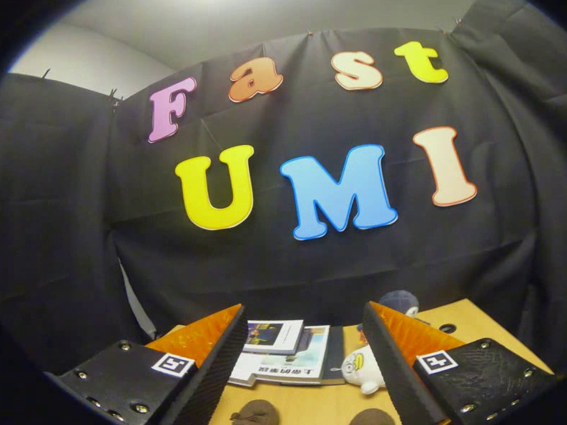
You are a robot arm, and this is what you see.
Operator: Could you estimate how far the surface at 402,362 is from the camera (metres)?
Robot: 0.066 m
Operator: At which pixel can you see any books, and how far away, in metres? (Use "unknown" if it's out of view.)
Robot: 289,362, 0.452 m
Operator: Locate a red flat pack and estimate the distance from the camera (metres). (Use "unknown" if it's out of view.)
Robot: unknown
